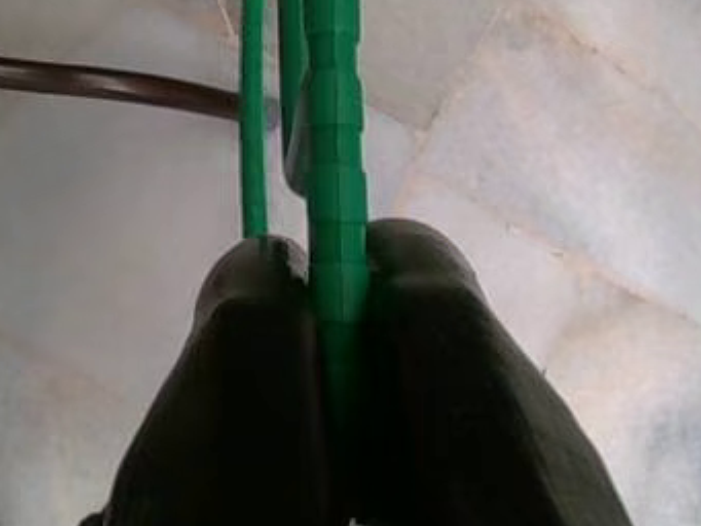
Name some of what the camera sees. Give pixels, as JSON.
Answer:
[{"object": "green hanger", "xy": [334, 21]}]

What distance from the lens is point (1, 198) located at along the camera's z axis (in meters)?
0.626

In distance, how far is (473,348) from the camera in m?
0.069

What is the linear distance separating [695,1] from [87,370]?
1.776 ft

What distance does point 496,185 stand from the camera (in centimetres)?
64.6

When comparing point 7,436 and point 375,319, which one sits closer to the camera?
point 375,319

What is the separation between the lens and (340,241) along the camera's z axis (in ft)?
0.254

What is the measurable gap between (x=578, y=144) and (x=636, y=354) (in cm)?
16.4

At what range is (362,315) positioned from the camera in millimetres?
77

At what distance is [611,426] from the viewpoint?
65.6 centimetres

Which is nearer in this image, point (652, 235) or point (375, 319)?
point (375, 319)

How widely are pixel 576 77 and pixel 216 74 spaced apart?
0.908 ft

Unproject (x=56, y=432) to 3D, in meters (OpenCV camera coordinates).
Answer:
(-0.223, 0.128, 0.627)

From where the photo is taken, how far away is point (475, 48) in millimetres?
641

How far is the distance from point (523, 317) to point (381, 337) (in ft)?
1.943

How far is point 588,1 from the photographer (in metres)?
0.638

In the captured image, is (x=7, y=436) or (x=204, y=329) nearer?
(x=204, y=329)

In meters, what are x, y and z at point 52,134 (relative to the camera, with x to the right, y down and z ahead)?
(-0.231, -0.099, 0.624)
